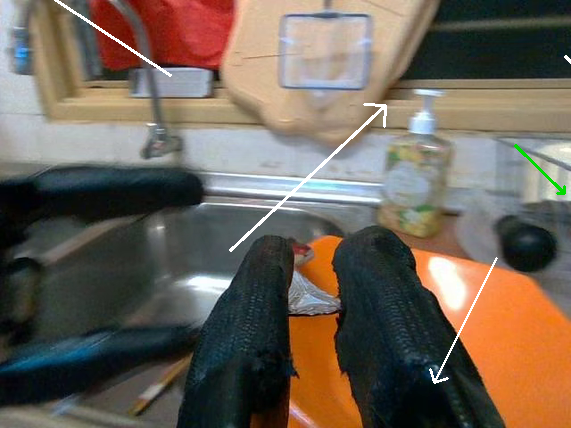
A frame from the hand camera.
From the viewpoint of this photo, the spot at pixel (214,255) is 23.9 inches away.
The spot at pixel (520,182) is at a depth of 18.1 inches.
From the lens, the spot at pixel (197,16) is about 24.4 inches away.
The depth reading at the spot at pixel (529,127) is 20.4 inches.
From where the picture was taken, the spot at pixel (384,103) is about 22.4 inches away.
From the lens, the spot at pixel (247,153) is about 25.5 inches away.
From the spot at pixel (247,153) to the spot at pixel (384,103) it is 9.8 inches.
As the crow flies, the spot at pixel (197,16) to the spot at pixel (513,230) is 22.9 inches.
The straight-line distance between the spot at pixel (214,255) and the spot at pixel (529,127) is 20.5 inches.
